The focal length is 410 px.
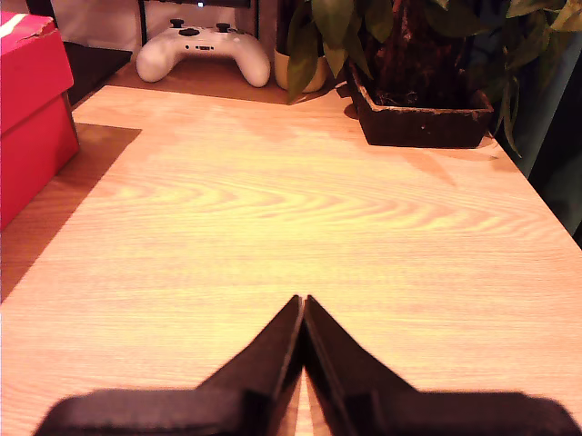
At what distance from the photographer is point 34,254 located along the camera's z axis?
0.27 metres

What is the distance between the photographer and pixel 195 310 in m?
0.25

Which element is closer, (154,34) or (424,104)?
(424,104)

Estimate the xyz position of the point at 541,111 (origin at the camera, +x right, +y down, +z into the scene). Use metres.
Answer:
(0.304, -0.133, 0.516)

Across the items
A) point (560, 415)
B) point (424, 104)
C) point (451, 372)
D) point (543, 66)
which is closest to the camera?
point (560, 415)

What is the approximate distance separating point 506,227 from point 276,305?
198 millimetres

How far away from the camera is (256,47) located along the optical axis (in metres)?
0.50

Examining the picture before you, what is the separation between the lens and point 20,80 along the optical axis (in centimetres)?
27.8

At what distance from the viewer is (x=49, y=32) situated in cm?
30.2

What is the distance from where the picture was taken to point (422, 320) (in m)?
0.25

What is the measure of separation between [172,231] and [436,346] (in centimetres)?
19.2

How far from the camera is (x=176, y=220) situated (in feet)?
1.01

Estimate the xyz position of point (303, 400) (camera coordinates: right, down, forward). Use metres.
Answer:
(0.003, 0.091, 0.207)

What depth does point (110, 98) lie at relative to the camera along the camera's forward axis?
0.46 meters

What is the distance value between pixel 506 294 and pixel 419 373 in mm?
93

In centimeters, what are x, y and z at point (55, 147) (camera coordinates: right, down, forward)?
(-19.3, -5.7, 33.4)

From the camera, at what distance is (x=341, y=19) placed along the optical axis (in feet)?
1.19

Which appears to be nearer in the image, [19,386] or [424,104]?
[19,386]

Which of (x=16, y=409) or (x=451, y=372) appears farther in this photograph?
(x=451, y=372)

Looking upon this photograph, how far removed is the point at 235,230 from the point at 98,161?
5.97 inches

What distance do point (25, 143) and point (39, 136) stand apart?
0.02 metres

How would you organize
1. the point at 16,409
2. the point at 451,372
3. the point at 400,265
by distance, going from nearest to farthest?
the point at 16,409 < the point at 451,372 < the point at 400,265

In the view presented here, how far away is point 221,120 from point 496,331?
323mm
